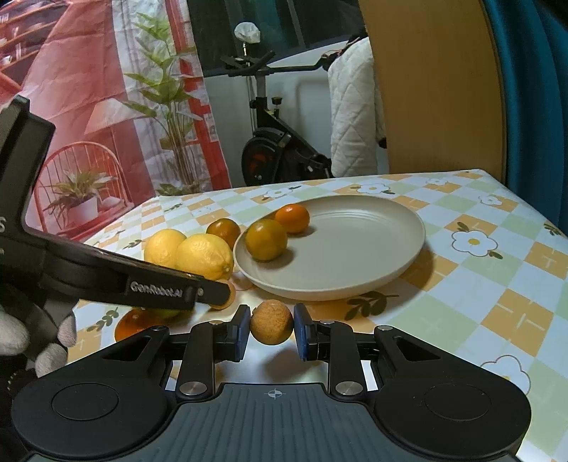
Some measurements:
pixel (177, 44) depth estimate:
35.5 in
depth reading for pixel (218, 124):
60.2 in
pixel (185, 100) camera depth:
40.7 in
pixel (460, 63) vs pixel (314, 272) nearer camera:
pixel (314, 272)
